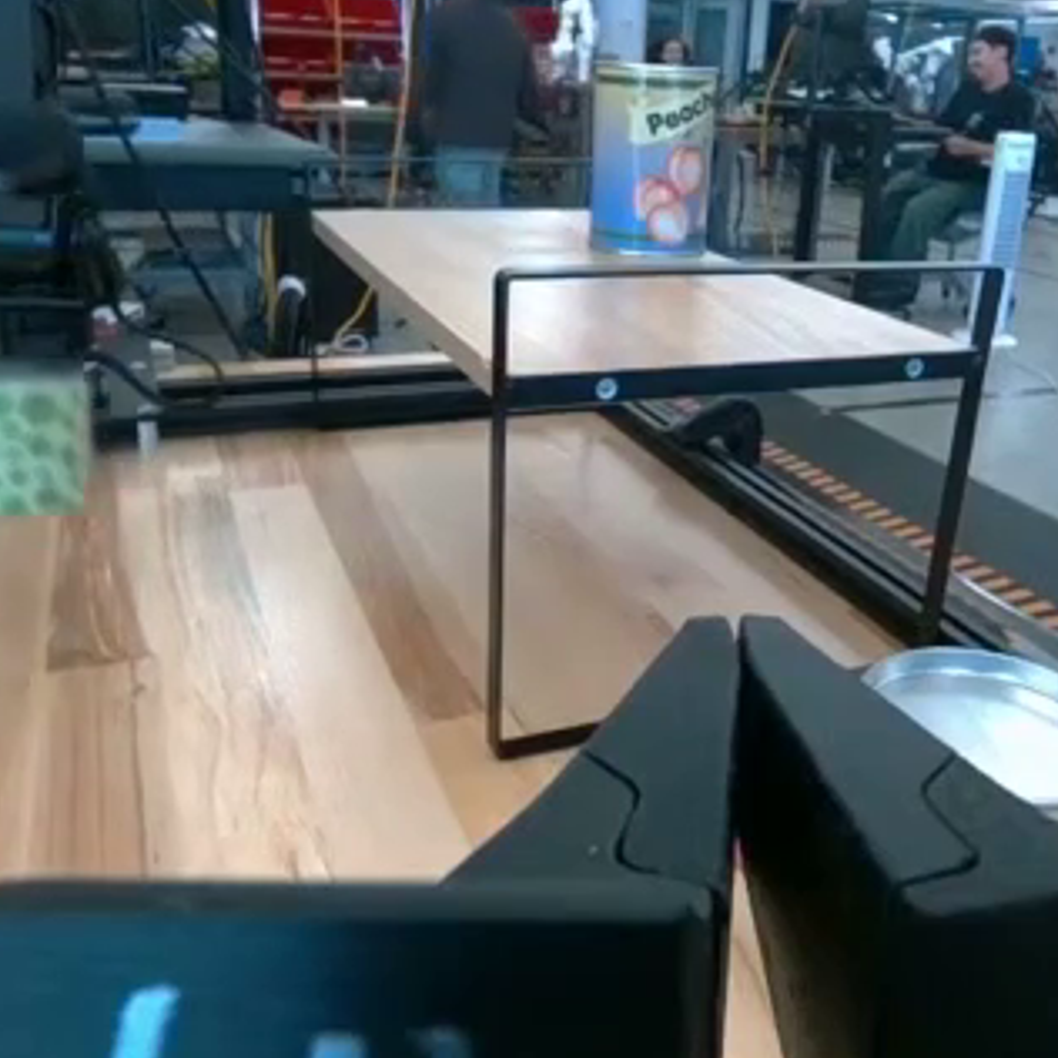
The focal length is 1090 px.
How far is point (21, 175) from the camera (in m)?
0.44
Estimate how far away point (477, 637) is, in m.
0.48
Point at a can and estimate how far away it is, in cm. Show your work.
Pixel: (654, 108)
Opposite edges: (595, 156), (712, 163)
Apparent size = √((712 − 595)² + (163 − 156)²) = 117 px
Real size ≈ 6.2 cm
Distance from the camera = focal length × real size / apparent size = 1090 × 6.2 / 117 = 57.8 cm
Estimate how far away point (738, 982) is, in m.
0.31
